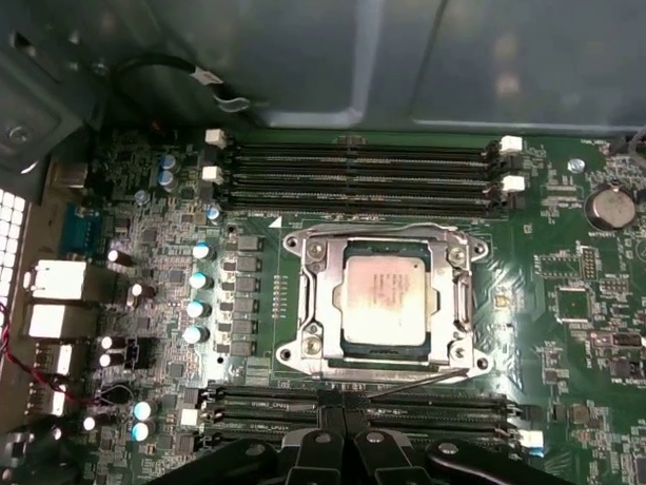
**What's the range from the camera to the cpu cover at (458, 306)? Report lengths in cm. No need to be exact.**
20 cm

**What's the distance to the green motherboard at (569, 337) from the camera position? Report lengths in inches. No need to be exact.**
8 in

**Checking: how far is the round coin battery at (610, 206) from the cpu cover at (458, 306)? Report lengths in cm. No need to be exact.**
9 cm

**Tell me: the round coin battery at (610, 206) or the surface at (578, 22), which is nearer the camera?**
the surface at (578, 22)

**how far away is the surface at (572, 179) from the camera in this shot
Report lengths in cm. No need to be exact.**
22 cm

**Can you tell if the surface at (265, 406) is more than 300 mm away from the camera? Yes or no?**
no

